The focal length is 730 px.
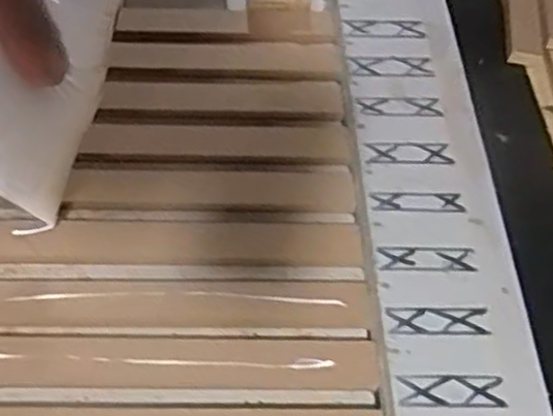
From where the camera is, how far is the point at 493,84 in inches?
19.74

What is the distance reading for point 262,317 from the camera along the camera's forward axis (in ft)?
1.11

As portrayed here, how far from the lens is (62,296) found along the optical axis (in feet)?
1.08

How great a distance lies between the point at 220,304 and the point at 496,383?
0.12 m

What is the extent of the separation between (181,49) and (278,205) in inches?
4.73

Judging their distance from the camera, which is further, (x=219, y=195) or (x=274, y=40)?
(x=274, y=40)

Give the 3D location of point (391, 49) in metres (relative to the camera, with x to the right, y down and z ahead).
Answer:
(0.065, -0.090, 0.423)

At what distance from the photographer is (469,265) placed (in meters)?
0.35

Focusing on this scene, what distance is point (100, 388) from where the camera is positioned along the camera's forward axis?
0.32 m

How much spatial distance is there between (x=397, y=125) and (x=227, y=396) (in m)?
0.17

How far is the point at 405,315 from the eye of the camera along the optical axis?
332 mm

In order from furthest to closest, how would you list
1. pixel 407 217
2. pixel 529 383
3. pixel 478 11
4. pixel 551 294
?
1. pixel 478 11
2. pixel 551 294
3. pixel 407 217
4. pixel 529 383

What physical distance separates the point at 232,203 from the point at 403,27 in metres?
0.15

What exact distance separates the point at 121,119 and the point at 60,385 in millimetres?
149

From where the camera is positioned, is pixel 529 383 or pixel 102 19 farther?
pixel 529 383

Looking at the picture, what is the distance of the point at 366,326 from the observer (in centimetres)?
34.2

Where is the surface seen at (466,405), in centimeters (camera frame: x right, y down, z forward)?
(7.8, 8.2, 31.2)

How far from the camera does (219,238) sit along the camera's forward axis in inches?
14.21

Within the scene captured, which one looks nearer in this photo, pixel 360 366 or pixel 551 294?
pixel 360 366

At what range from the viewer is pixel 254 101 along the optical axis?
414mm

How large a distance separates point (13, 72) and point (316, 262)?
0.17 m

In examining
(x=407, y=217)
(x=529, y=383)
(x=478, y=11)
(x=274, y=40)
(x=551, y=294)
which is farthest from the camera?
(x=478, y=11)

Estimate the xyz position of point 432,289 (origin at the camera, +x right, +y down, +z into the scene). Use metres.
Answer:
(0.070, 0.037, 0.340)
